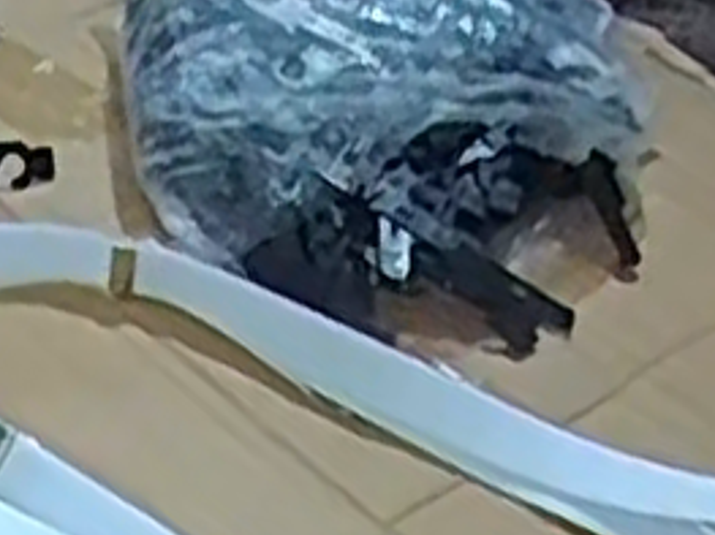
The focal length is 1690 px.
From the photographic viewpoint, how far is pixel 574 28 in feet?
2.63

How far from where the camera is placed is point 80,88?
80.8 cm

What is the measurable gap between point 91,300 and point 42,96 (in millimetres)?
137

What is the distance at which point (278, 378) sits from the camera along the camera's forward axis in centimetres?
67.3

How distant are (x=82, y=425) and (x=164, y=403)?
3.3 cm

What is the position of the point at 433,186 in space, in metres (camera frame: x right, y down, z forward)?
(0.033, -0.035, 0.744)

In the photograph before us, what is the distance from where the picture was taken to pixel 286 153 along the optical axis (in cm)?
71.6

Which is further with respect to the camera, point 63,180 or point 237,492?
point 63,180

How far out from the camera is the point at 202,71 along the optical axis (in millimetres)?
740

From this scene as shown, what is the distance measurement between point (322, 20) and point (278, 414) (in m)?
0.20

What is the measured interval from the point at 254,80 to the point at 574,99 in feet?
0.47

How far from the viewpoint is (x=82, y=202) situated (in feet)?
2.44

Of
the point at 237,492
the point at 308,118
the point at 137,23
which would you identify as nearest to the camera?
the point at 237,492

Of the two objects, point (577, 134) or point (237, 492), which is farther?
point (577, 134)

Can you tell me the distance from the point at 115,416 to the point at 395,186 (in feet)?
0.52

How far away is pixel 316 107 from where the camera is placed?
71.7 centimetres

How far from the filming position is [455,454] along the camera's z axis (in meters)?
0.65

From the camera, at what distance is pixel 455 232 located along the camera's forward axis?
733mm

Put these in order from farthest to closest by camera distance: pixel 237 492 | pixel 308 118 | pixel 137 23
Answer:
pixel 137 23 → pixel 308 118 → pixel 237 492

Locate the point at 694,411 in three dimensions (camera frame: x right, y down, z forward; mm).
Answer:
(140, 60, 702)

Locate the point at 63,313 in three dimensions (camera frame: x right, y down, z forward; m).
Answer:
(-0.121, 0.019, 0.694)

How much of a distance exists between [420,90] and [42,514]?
0.26m

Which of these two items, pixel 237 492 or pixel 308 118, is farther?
pixel 308 118
